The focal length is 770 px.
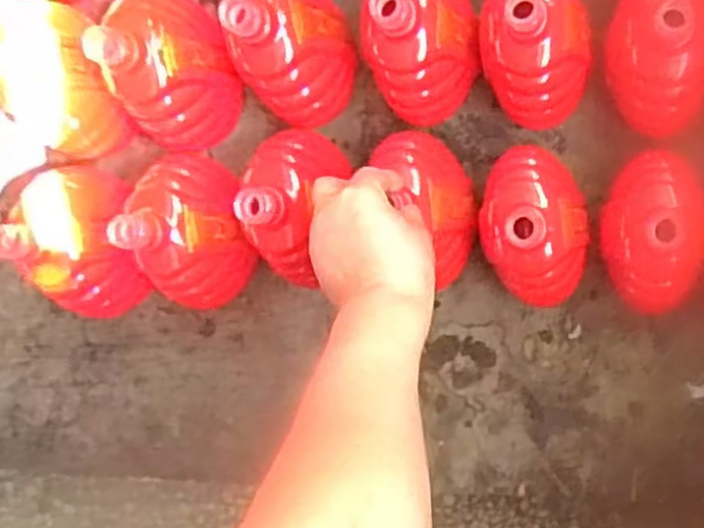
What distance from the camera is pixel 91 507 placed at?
103.6cm

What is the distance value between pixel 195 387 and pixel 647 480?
18.85 inches

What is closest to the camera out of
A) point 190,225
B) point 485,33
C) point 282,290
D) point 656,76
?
point 656,76

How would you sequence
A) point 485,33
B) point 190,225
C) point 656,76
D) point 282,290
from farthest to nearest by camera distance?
point 282,290, point 190,225, point 485,33, point 656,76

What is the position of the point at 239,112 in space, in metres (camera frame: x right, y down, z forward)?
(-0.097, -0.139, 0.780)

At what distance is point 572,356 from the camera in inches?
28.41

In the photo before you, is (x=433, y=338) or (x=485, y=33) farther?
(x=433, y=338)

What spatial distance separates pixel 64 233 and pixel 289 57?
24.7 cm

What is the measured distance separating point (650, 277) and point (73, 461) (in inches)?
25.57

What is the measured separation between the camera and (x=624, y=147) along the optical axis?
0.71 m

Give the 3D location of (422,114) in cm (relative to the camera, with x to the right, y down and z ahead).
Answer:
(6.6, -12.7, 68.0)

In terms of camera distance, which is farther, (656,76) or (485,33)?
(485,33)

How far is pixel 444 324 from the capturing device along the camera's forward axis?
76.2 cm

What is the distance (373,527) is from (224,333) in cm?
50.6

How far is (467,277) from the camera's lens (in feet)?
2.45

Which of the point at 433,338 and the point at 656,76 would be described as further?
the point at 433,338

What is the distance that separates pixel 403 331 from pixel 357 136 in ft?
1.14

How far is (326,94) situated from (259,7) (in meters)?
0.10

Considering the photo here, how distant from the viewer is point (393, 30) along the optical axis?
605 mm

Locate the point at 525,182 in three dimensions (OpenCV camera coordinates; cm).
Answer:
(14.3, -6.6, 61.9)

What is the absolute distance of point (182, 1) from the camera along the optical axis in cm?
73.7

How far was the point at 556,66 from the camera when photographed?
603mm

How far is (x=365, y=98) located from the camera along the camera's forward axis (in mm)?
768
